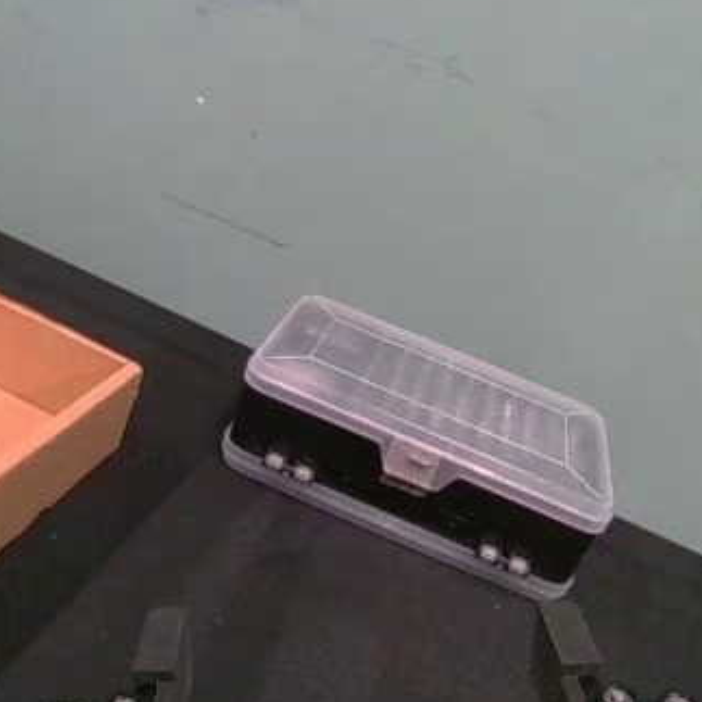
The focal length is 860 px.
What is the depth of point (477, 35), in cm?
61.1
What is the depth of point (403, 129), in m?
0.653
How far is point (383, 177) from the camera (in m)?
0.671
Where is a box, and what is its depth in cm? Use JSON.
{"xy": [457, 459], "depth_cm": 33.6}
